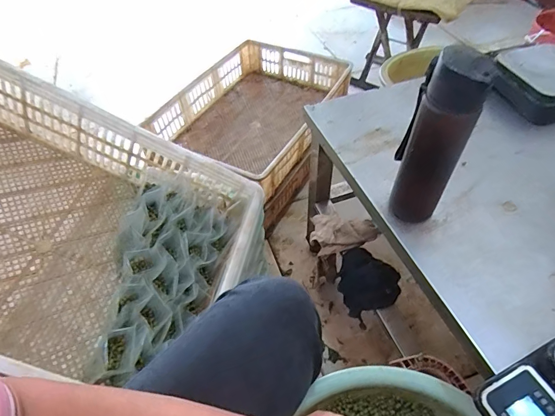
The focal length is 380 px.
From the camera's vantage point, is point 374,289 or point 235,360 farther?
point 374,289

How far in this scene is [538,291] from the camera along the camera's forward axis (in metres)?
0.459

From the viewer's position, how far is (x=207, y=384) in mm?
371

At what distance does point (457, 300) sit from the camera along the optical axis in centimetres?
46.0

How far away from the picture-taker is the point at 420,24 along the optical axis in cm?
133.8

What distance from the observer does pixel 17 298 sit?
2.059 ft

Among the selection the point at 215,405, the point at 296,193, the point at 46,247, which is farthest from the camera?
the point at 296,193

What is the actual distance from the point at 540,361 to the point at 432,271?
146 millimetres

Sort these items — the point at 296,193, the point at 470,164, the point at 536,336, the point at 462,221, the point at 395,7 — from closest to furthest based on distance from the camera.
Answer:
1. the point at 536,336
2. the point at 462,221
3. the point at 470,164
4. the point at 296,193
5. the point at 395,7

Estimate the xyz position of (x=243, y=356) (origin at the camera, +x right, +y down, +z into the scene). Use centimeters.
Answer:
(-3.4, 14.9, 37.9)

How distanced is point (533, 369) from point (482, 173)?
12.79 inches

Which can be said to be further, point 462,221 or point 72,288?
point 72,288

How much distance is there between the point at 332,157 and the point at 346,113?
110 mm

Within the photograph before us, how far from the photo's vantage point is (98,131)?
72.8cm

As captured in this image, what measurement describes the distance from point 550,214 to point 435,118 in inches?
10.42

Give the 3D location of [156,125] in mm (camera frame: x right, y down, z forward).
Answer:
(-347, -237, 1089)

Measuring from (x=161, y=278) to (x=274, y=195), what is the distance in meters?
0.417

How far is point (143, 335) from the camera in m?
0.575

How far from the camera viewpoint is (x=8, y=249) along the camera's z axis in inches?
25.93

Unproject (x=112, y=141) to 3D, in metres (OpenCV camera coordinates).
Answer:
(-0.323, -0.130, 0.744)

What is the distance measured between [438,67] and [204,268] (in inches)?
20.42

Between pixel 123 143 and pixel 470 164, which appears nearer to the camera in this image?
pixel 470 164

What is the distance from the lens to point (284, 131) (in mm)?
1143
